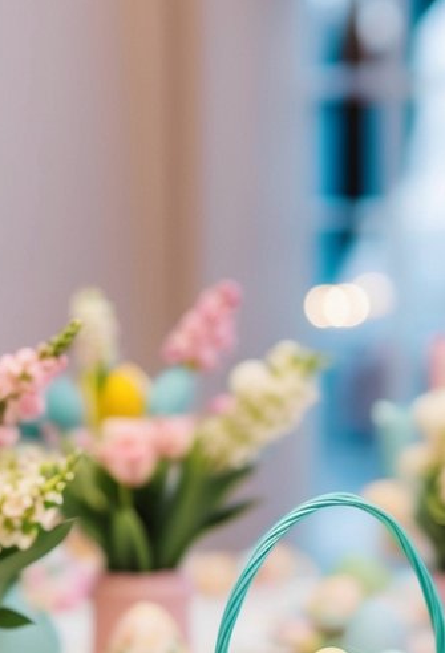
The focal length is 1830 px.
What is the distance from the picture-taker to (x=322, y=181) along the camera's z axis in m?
4.92

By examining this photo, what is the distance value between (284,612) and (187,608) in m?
0.26

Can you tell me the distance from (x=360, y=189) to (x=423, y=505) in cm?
290

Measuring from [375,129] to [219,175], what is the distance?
52cm

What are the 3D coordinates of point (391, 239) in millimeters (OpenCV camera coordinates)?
(446, -230, 4831)

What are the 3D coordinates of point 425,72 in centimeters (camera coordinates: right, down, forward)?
(53, -66, 479)

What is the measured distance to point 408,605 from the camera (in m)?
2.11

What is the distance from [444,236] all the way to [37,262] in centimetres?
111

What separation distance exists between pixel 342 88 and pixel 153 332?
2.81 feet

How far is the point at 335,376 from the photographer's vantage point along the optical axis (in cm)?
488

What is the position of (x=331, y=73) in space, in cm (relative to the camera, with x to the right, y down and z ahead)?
(29, -67, 490)

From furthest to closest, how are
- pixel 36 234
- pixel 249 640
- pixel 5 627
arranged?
pixel 36 234 → pixel 249 640 → pixel 5 627

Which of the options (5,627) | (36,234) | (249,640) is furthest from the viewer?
(36,234)

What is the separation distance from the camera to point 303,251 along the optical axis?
4845mm

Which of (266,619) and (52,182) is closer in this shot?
(266,619)

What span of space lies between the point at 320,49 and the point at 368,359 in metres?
0.84

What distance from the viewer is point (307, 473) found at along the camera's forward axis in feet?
15.8

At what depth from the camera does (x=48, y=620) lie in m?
1.94

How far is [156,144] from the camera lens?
15.1 ft

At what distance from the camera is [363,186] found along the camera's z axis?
4.90 meters

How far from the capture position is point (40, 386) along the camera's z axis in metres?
1.42

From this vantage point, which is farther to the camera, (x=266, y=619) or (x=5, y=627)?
(x=266, y=619)
